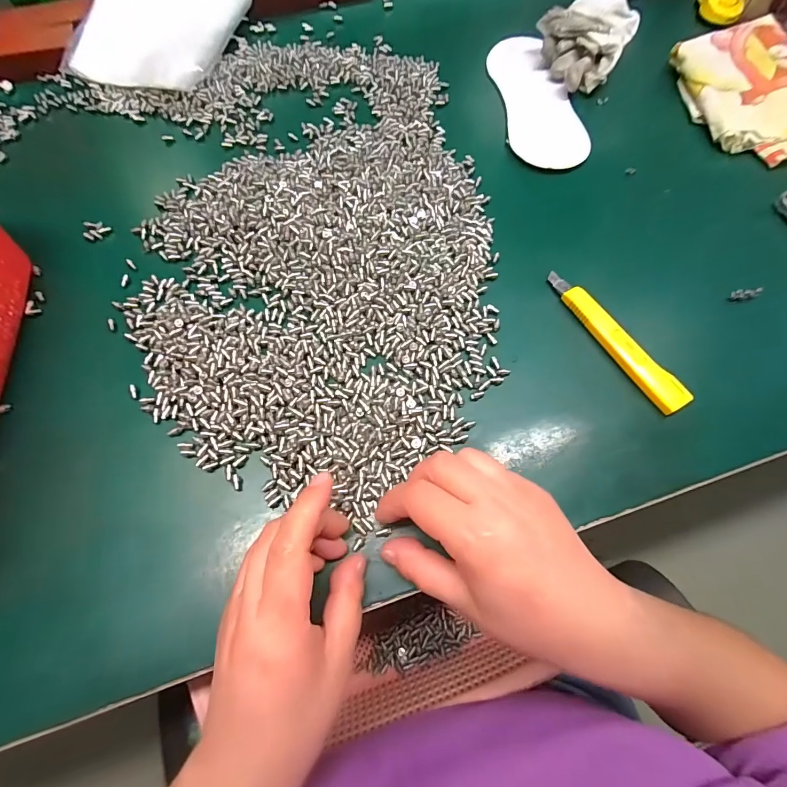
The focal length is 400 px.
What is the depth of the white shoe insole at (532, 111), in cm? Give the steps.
Opposite edges: (501, 40), (566, 170)
Physical size across the line of sight ~ 14.6 cm
Apparent size = sqrt((566 - 501)**2 + (170 - 40)**2) = 145 px
Distance = focal length * physical size / apparent size = 400 * 14.6 / 145 = 40.3 cm
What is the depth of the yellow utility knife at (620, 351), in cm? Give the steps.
Opposite edges: (549, 274), (682, 408)
Physical size across the line of sight ~ 14.0 cm
Apparent size = sqrt((682 - 549)**2 + (408 - 274)**2) = 189 px
Distance = focal length * physical size / apparent size = 400 * 14.0 / 189 = 29.6 cm
